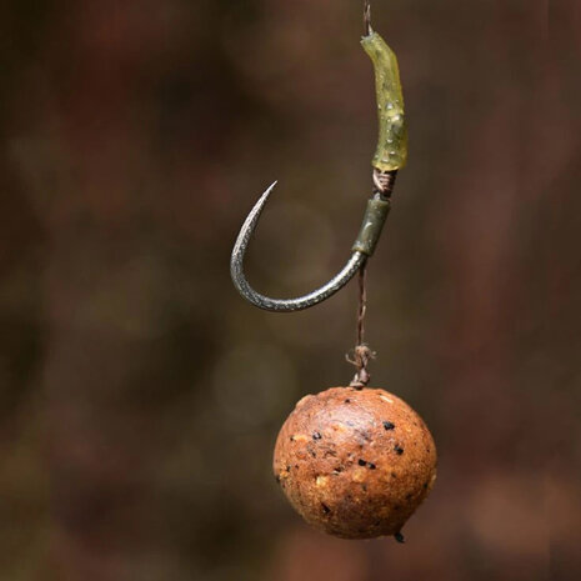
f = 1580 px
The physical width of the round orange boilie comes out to 1.5 centimeters.
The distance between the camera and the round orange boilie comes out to 14.6 centimeters.
